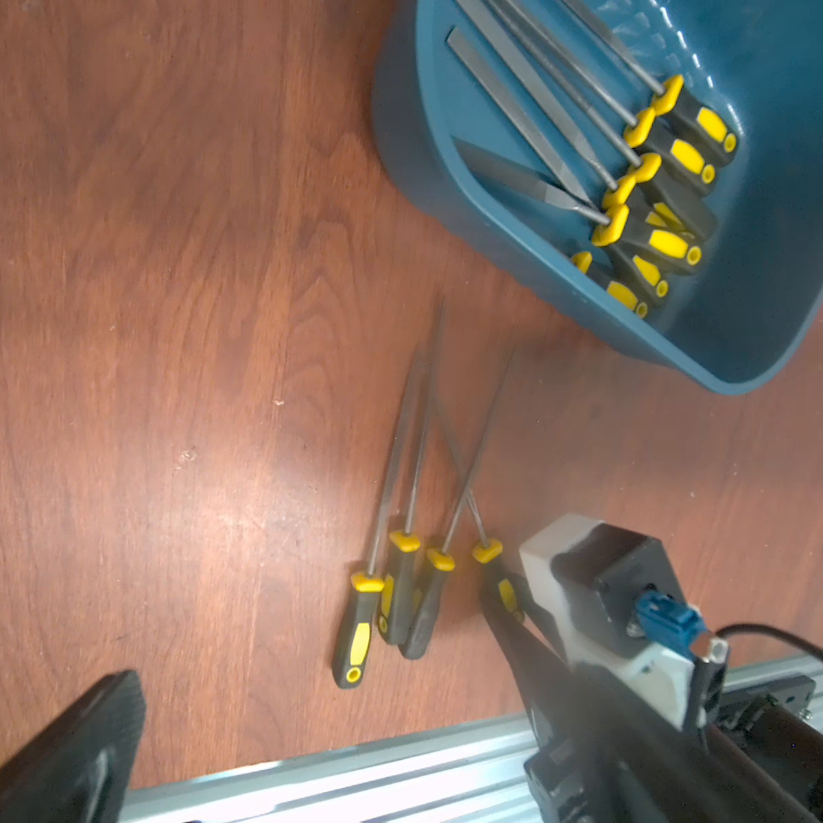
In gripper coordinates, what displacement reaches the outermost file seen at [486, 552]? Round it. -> Shift 8 centimetres to the right, 10 centimetres down and 15 centimetres forward.
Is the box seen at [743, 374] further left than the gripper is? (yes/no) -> No.
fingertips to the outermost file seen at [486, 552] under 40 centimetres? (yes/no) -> Yes.
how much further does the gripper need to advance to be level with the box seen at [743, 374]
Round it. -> Roughly 16 centimetres ahead of the tips.
